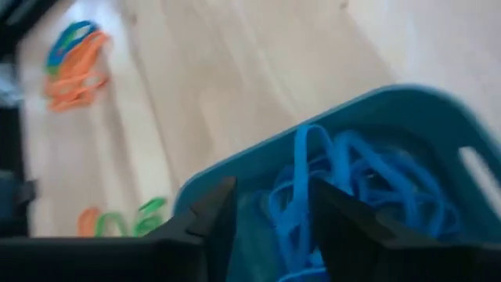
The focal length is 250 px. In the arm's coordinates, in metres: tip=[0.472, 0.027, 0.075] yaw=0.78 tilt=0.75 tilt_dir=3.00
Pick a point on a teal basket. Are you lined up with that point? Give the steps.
Teal basket: pixel (408, 117)
Spot straight below the gripper: (319, 189)
Error right in the image ≈ 0.054 m
Error up in the image ≈ 0.032 m
Image right, in the arm's axes = (cos(yaw), sin(yaw)) = (cos(0.78), sin(0.78)) = (0.711, 0.703)
Image up, in the arm's axes = (-sin(yaw), cos(yaw)) = (-0.703, 0.711)
Move = error right × image right + error up × image up = 0.054 × (0.711, 0.703) + 0.032 × (-0.703, 0.711) = (0.016, 0.061) m
Goal = tip + move = (0.472, 0.027) + (0.016, 0.061) = (0.488, 0.088) m
Length of the move = √(0.016² + 0.061²) = 0.063 m
Lined up (within 0.02 m)? 0.063 ≥ 0.02, so no
